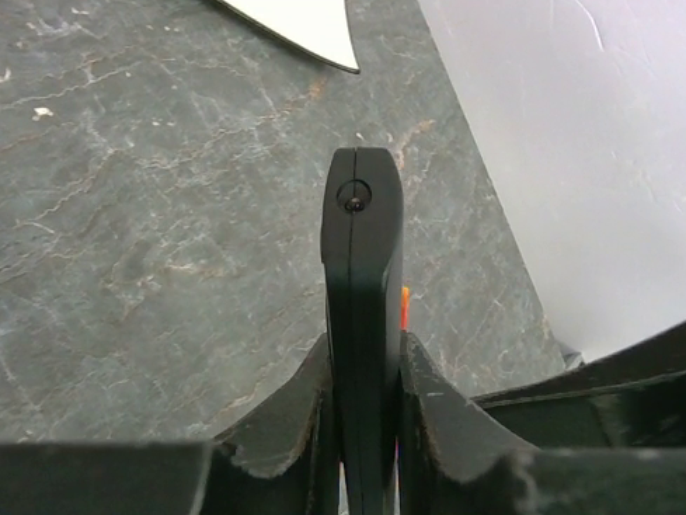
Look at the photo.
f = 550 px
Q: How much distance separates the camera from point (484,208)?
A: Roughly 638 millimeters
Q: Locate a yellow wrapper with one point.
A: Yellow wrapper not visible
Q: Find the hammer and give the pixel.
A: Not in the image
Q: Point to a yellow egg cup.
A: Not in the image
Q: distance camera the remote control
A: Roughly 85 millimeters
